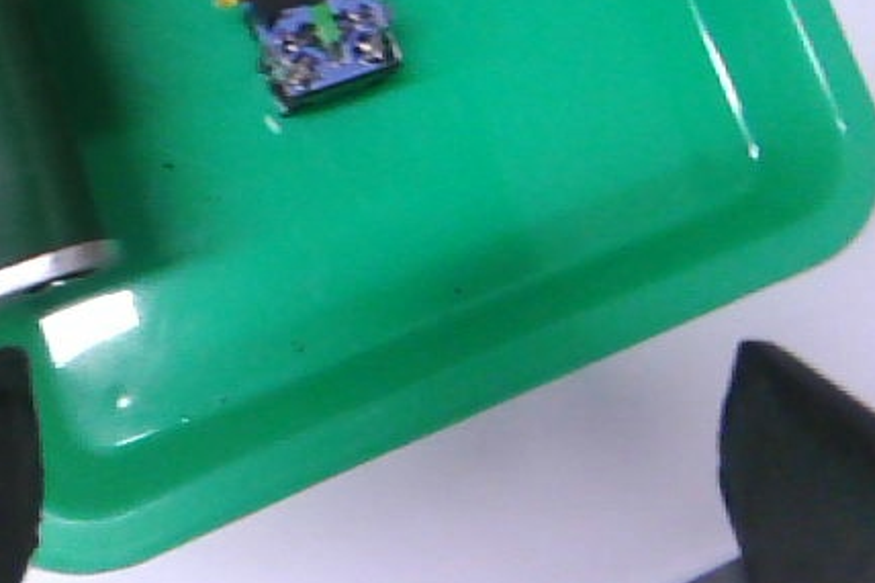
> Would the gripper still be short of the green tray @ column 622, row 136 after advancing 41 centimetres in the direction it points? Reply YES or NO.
NO.
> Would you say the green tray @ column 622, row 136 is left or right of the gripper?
Right for the green tray @ column 622, row 136.
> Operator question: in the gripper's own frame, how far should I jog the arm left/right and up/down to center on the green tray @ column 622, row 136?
It's 6.9 centimetres to the right and 3.4 centimetres down.
